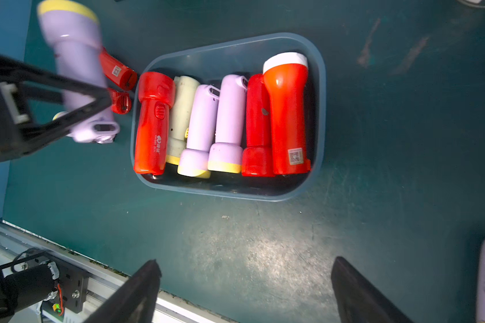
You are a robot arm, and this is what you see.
Q1. What distance lies between the red flashlight near (x=156, y=85) and the tips of the gripper (mm)? Digits only.
A1. 234

Q2. What distance lies between the blue-grey storage box near (x=240, y=56) and the tips of the gripper (mm)? Digits only.
A2. 221

